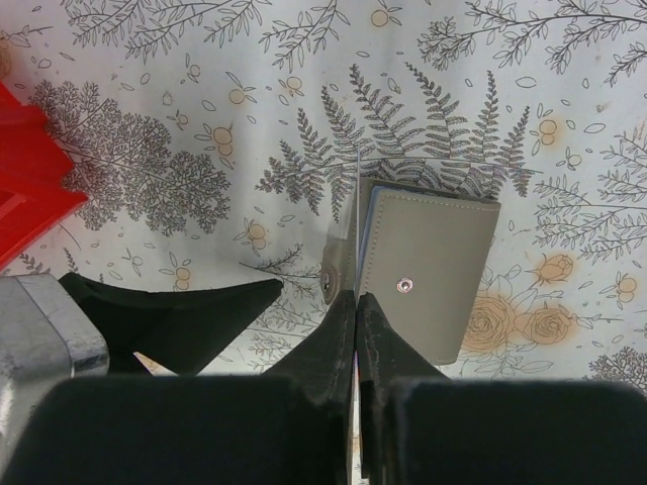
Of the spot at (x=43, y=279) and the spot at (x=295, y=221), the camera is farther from the spot at (x=295, y=221).
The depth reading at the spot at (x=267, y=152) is 0.257 metres.
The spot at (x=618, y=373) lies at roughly 0.266 metres from the camera.
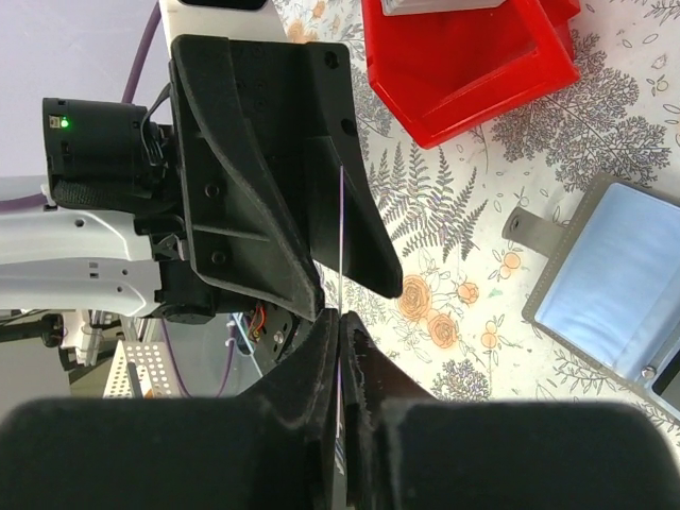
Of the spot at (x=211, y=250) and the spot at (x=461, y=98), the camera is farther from the spot at (x=461, y=98).
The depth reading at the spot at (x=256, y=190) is 0.167 metres.
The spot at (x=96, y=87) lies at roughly 0.633 metres from the camera.
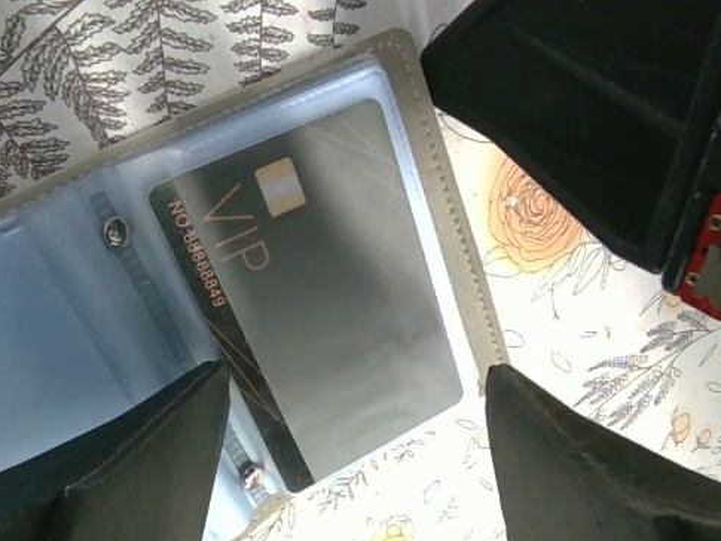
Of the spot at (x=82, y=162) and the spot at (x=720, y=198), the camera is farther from the spot at (x=82, y=162).
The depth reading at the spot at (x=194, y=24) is 0.136 metres.
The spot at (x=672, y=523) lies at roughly 0.059 metres from the camera.
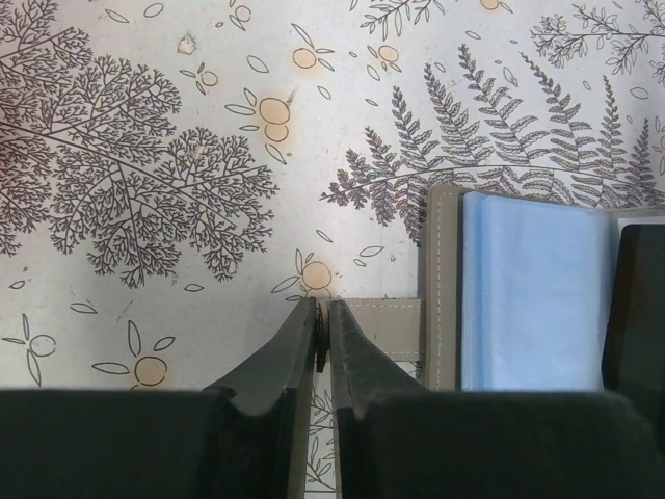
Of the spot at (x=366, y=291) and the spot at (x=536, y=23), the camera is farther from the spot at (x=536, y=23).
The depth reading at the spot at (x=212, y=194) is 0.149 metres.
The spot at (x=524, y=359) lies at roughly 0.161 metres from the camera.
